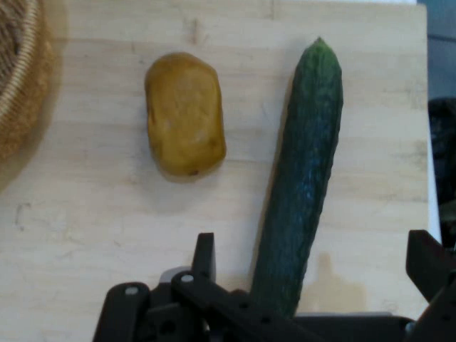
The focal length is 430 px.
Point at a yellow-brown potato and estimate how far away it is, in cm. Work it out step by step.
Pixel: (186, 115)
Edge pixels: (179, 53), (189, 175)
Apparent span = √((189 − 179)² + (175 − 53)²) = 122 px
Physical span ≈ 8.9 cm
Distance = focal length × physical span / apparent span = 430 × 8.9 / 122 = 31.4 cm
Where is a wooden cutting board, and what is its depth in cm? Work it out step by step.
Pixel: (86, 236)
Edge pixels: (5, 171), (427, 171)
Apparent span = 427 − 5 = 422 px
Physical span ≈ 33.2 cm
Distance = focal length × physical span / apparent span = 430 × 33.2 / 422 = 33.8 cm
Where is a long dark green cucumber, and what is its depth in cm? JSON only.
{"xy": [303, 185], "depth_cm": 29.8}
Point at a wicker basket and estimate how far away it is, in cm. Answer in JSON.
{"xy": [21, 85], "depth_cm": 28.4}
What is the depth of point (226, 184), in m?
0.339
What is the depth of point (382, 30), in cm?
35.9
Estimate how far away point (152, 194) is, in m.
0.340
